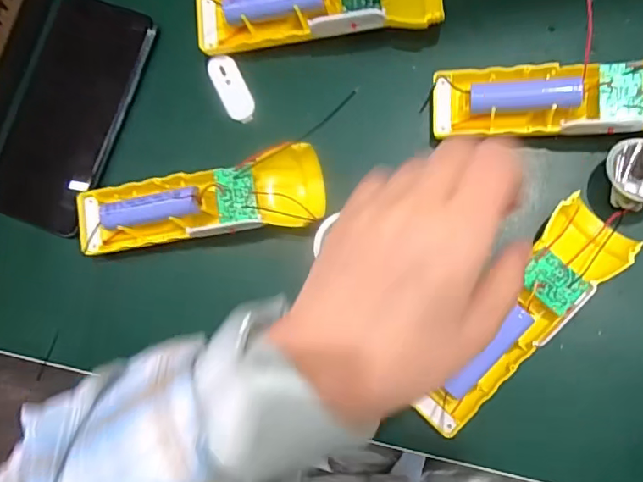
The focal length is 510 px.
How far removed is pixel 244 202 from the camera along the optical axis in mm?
334

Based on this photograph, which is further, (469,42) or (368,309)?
(469,42)

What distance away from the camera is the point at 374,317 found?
0.178 meters

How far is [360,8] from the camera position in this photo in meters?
0.335

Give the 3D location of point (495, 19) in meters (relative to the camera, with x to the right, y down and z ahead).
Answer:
(0.119, -0.150, 0.348)

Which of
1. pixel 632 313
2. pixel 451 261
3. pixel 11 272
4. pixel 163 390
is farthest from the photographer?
pixel 11 272

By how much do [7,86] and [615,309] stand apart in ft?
1.456

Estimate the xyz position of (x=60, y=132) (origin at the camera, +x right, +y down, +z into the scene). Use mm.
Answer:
(-212, -88, 457)

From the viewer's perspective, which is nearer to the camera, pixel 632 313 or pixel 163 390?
pixel 163 390

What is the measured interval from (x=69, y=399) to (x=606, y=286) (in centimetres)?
30.8

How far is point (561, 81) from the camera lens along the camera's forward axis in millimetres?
301

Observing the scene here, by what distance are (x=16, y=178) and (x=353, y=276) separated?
1.128 feet

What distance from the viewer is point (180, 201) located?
0.331 m

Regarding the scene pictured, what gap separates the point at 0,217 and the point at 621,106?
1.376ft

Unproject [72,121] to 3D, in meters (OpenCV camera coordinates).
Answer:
(-0.205, -0.098, 0.461)

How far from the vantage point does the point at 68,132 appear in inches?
18.17

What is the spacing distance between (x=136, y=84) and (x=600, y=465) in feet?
1.324

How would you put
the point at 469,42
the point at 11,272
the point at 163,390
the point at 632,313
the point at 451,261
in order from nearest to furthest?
the point at 451,261 < the point at 163,390 < the point at 632,313 < the point at 469,42 < the point at 11,272

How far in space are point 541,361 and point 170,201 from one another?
265mm

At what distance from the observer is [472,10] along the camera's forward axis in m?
0.354

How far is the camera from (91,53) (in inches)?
17.55

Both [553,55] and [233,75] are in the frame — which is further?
[233,75]

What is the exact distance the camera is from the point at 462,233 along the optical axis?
180 millimetres
